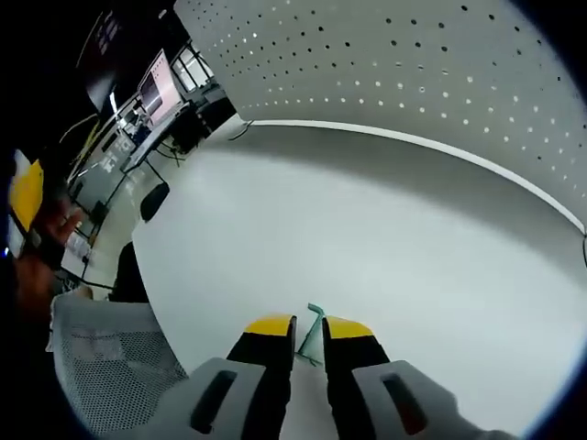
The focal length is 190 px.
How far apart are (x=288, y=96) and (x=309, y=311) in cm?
29.2

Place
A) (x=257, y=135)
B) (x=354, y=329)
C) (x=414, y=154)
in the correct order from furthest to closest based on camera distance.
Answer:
(x=257, y=135)
(x=414, y=154)
(x=354, y=329)

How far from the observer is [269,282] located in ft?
0.546

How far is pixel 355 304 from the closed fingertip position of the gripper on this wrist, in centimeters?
2.7

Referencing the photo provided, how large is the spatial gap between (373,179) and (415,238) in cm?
7.9

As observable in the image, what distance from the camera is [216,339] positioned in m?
0.149

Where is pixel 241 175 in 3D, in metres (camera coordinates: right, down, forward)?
(-0.096, -0.075, 0.275)

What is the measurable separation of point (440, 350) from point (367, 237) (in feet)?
0.371

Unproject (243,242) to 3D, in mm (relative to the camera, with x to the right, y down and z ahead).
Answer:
(-67, 19, 202)

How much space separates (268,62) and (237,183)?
0.194 metres

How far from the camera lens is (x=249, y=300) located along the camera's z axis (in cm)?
16.3

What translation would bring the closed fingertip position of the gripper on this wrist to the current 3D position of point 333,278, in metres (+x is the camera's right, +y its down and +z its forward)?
(0.011, -0.013, 0.023)

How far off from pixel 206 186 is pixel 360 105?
27.2 centimetres

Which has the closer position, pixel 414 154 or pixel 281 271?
pixel 281 271

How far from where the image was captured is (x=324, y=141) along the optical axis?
0.253m

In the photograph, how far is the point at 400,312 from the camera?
0.119 metres

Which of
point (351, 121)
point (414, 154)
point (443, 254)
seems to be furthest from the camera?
point (351, 121)

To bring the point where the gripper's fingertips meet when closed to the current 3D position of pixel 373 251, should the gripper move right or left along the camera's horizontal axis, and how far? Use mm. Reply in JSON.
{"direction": "right", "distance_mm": 45}

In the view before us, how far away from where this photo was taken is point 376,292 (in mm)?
133

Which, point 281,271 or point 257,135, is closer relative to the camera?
point 281,271

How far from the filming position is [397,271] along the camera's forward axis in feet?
0.444

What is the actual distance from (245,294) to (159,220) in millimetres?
291

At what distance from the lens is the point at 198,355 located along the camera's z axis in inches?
5.67

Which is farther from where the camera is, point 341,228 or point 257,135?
point 257,135

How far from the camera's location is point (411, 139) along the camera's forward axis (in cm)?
20.2

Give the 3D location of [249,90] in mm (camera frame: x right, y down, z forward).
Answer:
(-103, -247, 281)

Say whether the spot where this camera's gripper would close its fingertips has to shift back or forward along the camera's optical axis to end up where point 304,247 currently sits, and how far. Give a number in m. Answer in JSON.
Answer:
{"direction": "forward", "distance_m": 0.047}
